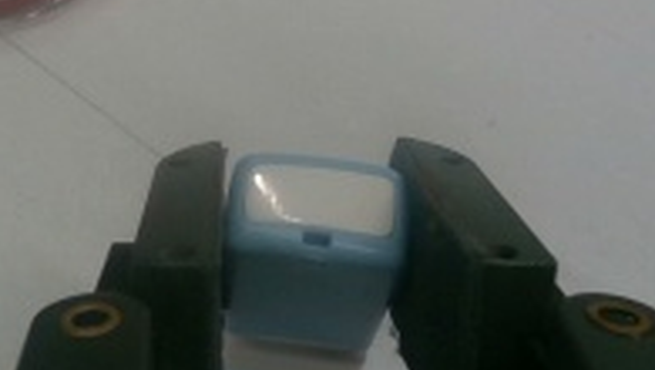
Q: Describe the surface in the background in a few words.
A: A plain, pale grey-white surface
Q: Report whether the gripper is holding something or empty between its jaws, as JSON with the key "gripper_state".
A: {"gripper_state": "holding something"}
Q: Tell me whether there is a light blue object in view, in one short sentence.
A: Yes, there is a light blue object in view.
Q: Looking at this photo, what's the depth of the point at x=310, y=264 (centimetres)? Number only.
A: 9
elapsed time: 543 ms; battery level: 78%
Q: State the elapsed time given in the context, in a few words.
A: 543 ms
